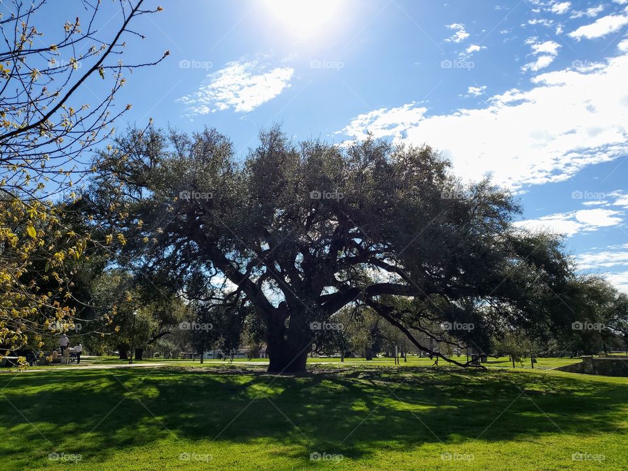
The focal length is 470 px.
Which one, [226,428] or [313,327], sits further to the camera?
[313,327]

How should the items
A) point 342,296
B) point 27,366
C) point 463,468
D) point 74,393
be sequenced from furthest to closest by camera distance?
1. point 342,296
2. point 74,393
3. point 463,468
4. point 27,366

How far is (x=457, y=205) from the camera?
74.0 ft

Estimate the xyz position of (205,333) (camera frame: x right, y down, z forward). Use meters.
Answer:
(-5.39, 4.84, 23.16)

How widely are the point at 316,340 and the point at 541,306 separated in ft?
35.9

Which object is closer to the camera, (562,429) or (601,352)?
(562,429)

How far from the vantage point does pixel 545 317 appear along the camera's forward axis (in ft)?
72.4

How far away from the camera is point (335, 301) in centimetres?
2464

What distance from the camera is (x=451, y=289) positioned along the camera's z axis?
2234 centimetres

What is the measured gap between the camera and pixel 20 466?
931 cm

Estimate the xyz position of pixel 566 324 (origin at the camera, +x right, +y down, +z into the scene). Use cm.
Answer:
(1208, 425, 2244)

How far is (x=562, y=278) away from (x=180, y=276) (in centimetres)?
1839

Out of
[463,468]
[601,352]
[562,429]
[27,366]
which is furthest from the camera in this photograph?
[601,352]

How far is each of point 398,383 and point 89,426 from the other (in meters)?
14.2

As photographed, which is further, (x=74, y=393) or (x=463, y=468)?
(x=74, y=393)

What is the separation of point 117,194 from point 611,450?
11.0 metres

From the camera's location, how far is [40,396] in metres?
14.2

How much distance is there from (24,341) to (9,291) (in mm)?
690

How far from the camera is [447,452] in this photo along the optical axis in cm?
1005

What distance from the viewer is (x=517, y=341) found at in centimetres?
2677

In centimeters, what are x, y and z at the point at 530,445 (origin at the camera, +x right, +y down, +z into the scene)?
(488, 474, 1056)

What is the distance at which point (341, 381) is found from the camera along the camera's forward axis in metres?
21.2

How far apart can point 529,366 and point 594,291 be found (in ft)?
94.2
